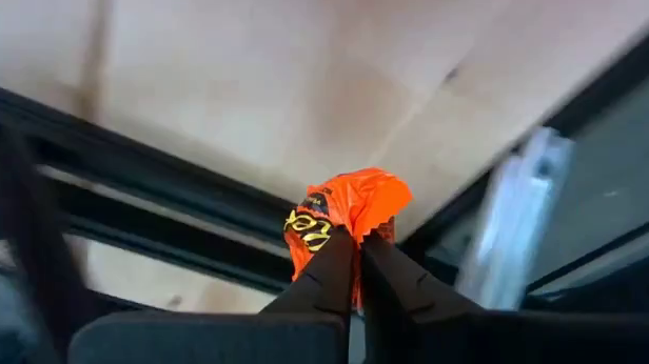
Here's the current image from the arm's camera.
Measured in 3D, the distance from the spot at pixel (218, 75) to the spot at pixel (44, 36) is 7.0 cm.
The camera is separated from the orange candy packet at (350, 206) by 10.4 cm.
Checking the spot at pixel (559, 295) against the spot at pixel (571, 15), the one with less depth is the spot at pixel (571, 15).
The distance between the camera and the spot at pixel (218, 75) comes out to 14.7 cm.
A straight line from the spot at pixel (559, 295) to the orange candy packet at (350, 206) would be 24.4 cm long.
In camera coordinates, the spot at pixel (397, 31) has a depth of 13.2 cm.
